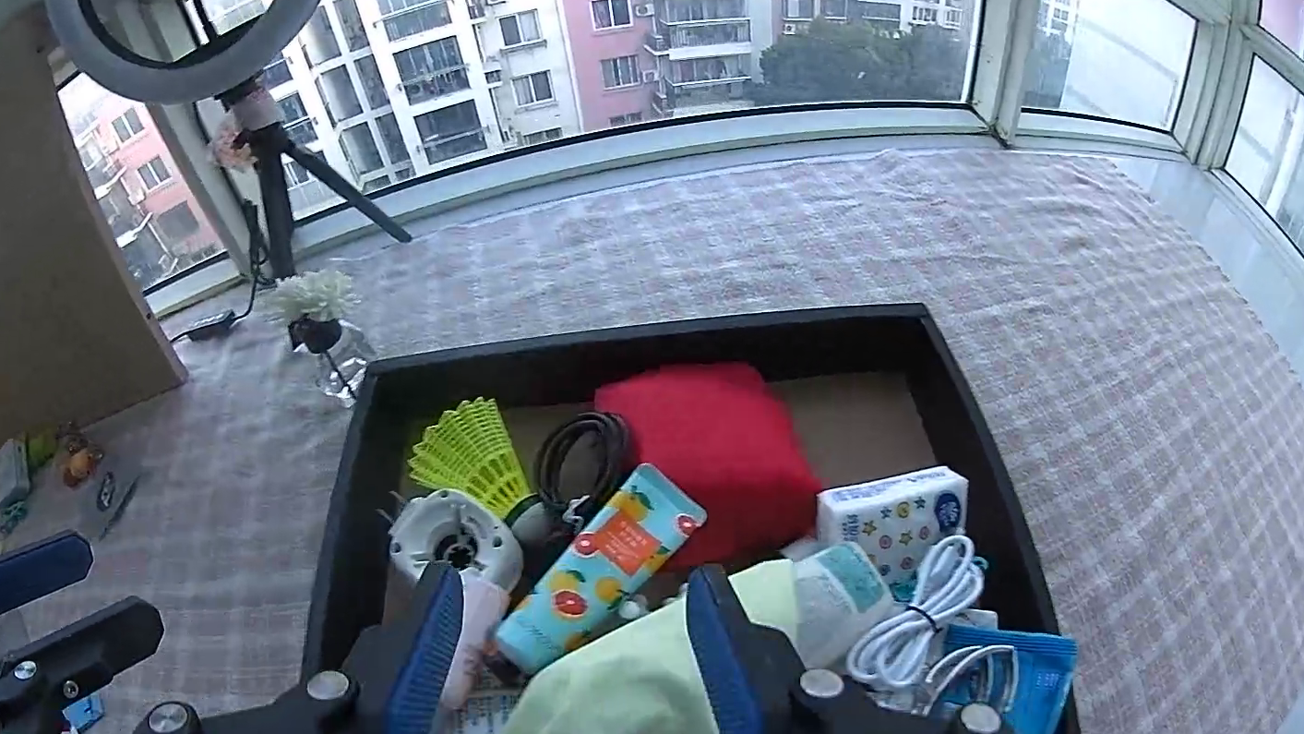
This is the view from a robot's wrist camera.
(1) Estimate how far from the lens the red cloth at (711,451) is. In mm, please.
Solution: around 260 mm
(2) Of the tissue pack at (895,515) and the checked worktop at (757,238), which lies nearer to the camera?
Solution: the tissue pack
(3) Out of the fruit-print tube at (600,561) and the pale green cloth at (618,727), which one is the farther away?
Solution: the fruit-print tube
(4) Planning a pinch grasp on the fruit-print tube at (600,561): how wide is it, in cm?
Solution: around 3.2 cm
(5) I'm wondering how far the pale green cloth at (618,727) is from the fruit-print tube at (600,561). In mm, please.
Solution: around 71 mm
